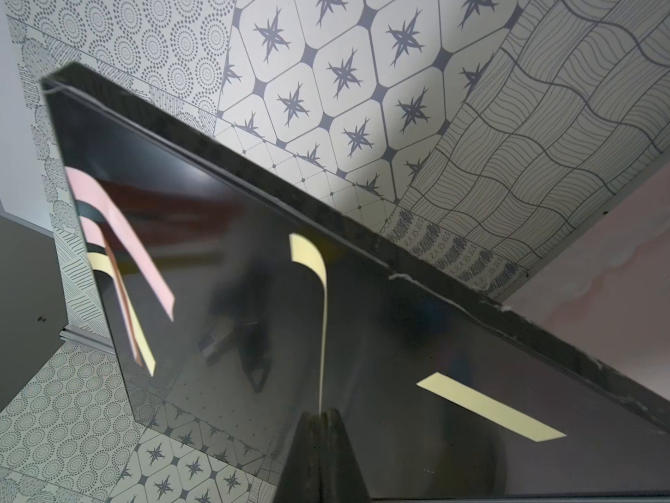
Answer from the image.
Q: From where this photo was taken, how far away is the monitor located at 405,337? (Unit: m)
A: 0.144 meters
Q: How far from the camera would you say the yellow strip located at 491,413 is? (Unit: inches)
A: 6.7 inches
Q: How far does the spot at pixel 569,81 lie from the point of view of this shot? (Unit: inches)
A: 16.4 inches
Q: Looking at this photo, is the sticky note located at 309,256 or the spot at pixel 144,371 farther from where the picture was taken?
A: The spot at pixel 144,371
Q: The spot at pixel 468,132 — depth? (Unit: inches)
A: 18.5 inches
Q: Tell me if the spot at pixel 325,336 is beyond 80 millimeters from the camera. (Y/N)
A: Y
